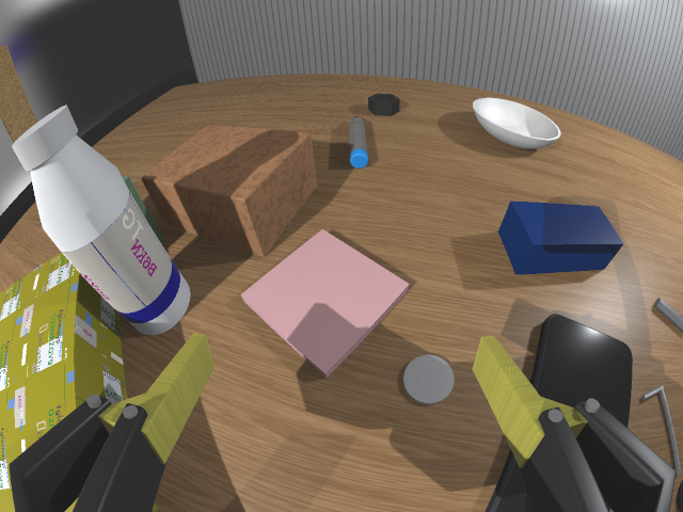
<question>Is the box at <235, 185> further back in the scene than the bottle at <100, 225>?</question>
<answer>yes</answer>
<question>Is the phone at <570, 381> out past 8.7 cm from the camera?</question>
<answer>yes</answer>
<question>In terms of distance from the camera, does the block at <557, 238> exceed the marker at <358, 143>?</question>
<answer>no</answer>
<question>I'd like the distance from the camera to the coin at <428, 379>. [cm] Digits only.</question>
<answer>13.5</answer>
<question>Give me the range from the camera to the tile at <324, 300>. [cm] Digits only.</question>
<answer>16.2</answer>
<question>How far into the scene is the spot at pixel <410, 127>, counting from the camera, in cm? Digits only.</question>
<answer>30.2</answer>
